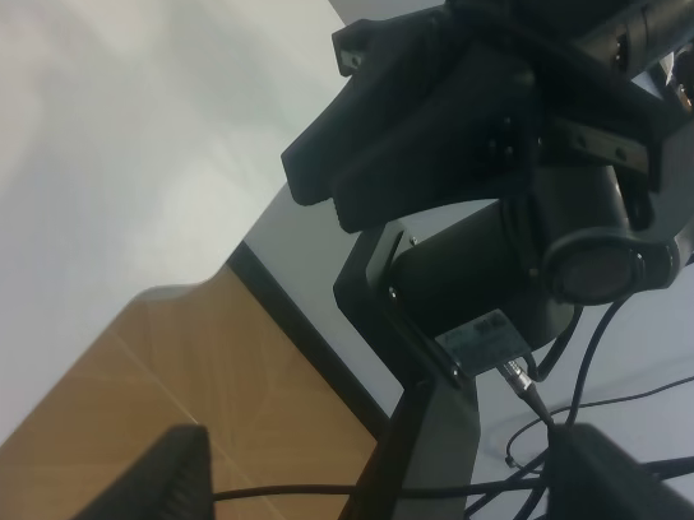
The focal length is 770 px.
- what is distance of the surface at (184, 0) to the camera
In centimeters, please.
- 45.3 centimeters.
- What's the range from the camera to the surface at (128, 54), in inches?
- Approximately 15.7 inches.
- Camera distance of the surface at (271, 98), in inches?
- Approximately 19.1 inches.
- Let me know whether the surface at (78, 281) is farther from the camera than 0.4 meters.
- No
